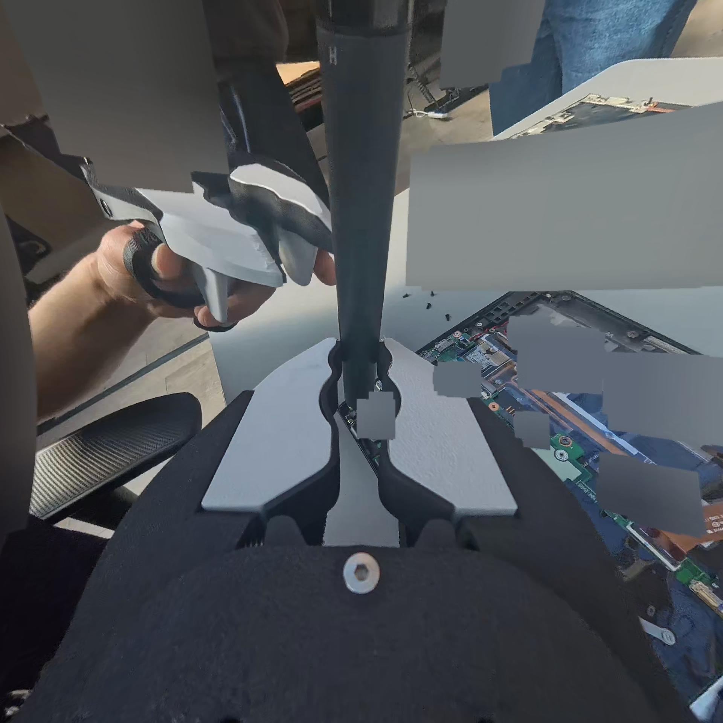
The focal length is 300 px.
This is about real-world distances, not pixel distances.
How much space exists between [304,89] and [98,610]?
1476 mm

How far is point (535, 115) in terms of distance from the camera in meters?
0.457

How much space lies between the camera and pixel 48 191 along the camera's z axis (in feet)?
10.615

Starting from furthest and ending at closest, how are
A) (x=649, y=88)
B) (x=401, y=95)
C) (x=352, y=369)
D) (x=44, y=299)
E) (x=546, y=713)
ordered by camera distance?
(x=649, y=88)
(x=44, y=299)
(x=352, y=369)
(x=401, y=95)
(x=546, y=713)

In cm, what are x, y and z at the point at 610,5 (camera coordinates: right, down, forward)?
(47.6, -67.9, 57.9)

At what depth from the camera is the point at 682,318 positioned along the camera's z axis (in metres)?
0.217

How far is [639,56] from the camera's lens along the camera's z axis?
64.1 centimetres

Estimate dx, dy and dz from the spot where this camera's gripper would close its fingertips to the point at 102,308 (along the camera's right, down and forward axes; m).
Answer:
(-0.200, -0.033, 0.091)

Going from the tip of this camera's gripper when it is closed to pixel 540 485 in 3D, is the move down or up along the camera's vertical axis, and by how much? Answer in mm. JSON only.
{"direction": "down", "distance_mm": 36}

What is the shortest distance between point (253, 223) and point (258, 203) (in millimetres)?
16

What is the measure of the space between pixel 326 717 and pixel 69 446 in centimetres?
42.3

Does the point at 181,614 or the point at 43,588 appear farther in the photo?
the point at 43,588

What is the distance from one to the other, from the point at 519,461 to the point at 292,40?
18.840 ft

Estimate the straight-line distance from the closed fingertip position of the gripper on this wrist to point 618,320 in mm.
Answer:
207

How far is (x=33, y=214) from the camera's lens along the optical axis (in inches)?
124.48

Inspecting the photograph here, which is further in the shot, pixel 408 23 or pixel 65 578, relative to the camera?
pixel 65 578

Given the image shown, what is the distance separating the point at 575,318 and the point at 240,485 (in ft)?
0.868

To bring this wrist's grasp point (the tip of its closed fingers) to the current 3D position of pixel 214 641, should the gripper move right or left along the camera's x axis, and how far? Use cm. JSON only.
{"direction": "left", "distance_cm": 2.0}

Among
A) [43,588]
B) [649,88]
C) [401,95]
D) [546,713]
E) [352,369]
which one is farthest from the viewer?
[649,88]

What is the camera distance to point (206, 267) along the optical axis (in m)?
0.129

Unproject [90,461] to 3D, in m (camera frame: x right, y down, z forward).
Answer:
(-0.269, 0.100, 0.302)

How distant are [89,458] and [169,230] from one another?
305 mm

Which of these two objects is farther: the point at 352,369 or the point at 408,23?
the point at 352,369

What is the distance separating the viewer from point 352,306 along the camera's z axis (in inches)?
3.99

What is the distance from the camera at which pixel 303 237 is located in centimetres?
15.2

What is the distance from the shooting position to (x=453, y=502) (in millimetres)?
64

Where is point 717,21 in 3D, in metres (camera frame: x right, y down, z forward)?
(2.461, -2.349, 2.094)
